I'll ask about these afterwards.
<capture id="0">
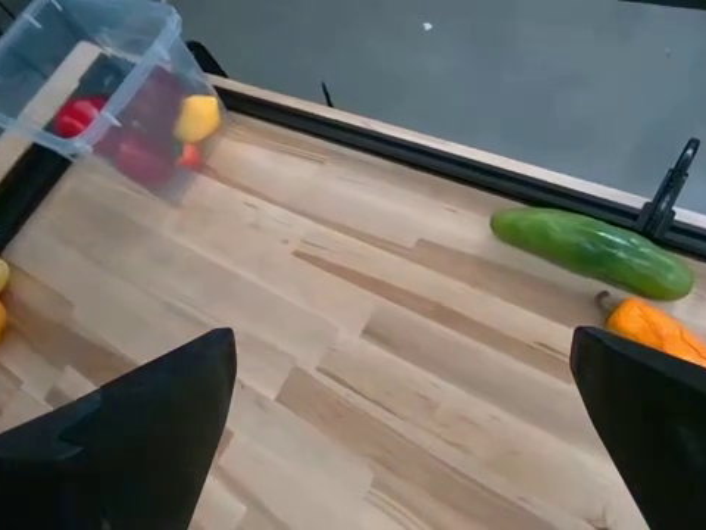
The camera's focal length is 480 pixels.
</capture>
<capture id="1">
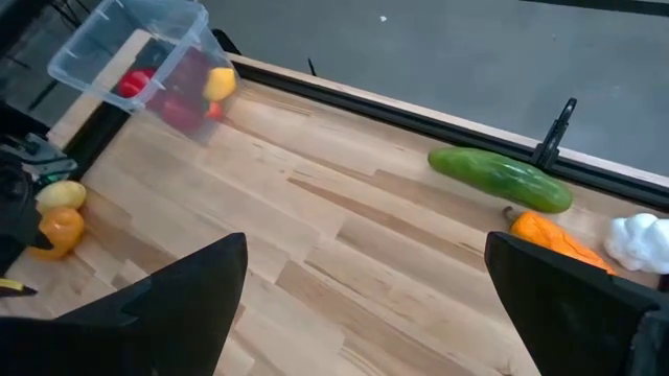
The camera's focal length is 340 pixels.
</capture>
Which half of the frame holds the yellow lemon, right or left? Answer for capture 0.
left
